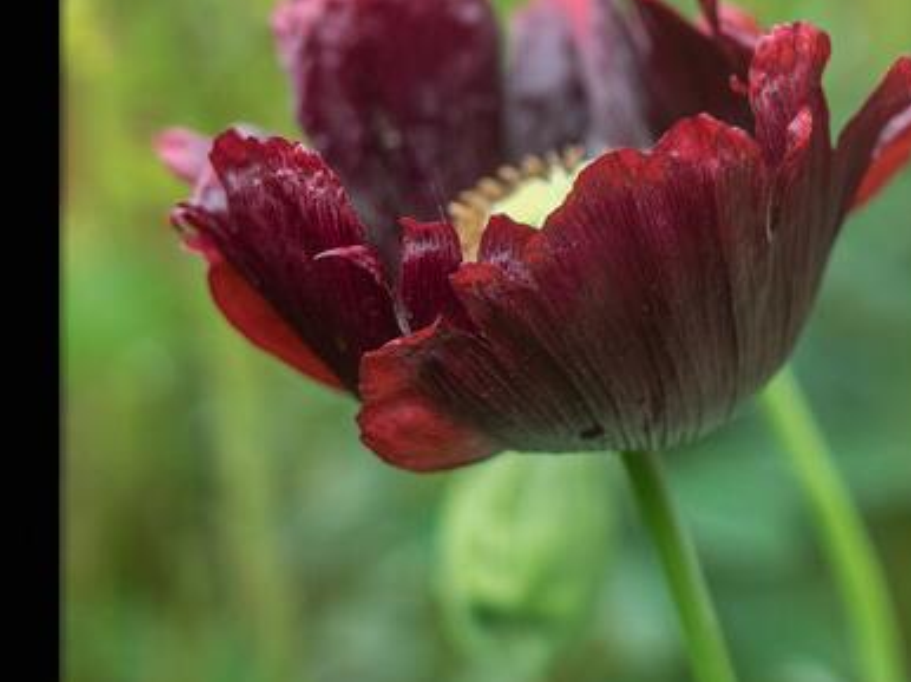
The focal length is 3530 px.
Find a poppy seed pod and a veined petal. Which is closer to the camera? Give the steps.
Poppy seed pod: at (522, 551), depth ~ 47.6 cm
Veined petal: at (621, 305), depth ~ 39.3 cm
Depths: 39.3 < 47.6
Answer: veined petal
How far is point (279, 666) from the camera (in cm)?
60.7
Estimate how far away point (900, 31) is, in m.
0.66
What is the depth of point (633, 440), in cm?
40.1
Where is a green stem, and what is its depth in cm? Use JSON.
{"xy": [853, 595], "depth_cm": 46.9}
